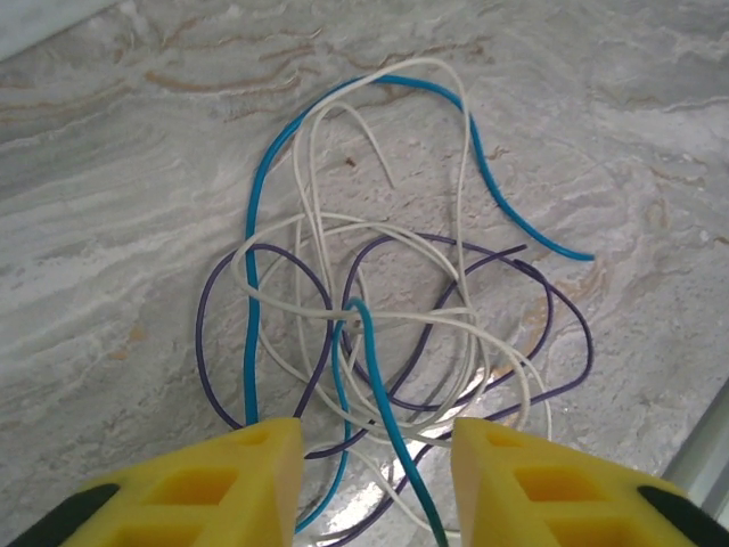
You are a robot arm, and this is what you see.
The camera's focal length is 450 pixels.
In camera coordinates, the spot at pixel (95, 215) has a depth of 0.137 meters.
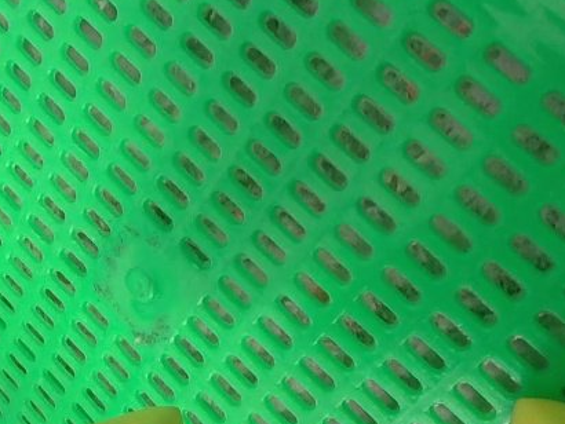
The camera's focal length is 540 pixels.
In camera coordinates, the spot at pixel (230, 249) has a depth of 0.110 meters.
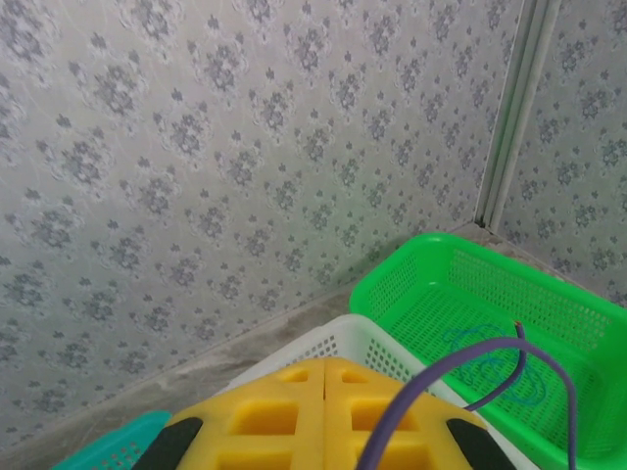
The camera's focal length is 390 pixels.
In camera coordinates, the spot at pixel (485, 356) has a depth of 0.591 meters.
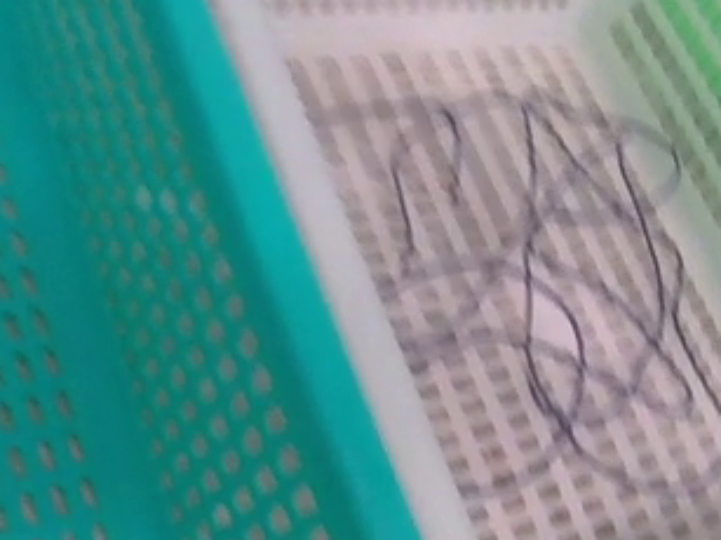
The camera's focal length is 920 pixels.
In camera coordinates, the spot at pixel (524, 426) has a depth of 0.340 meters.
